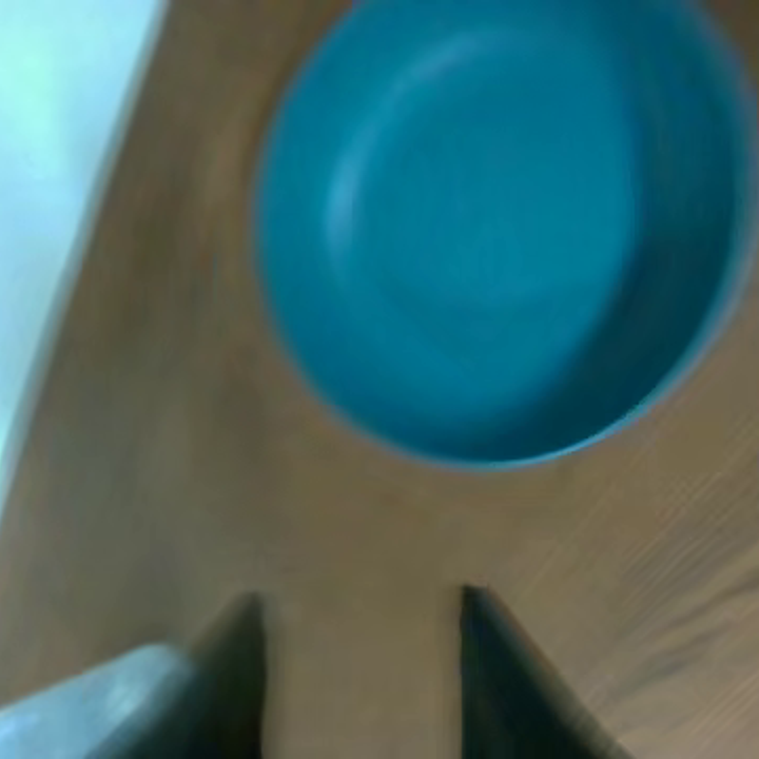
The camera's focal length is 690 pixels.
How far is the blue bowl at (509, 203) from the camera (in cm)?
30.1
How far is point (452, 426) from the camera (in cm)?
32.2
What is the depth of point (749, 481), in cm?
27.2
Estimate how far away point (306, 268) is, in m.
0.346
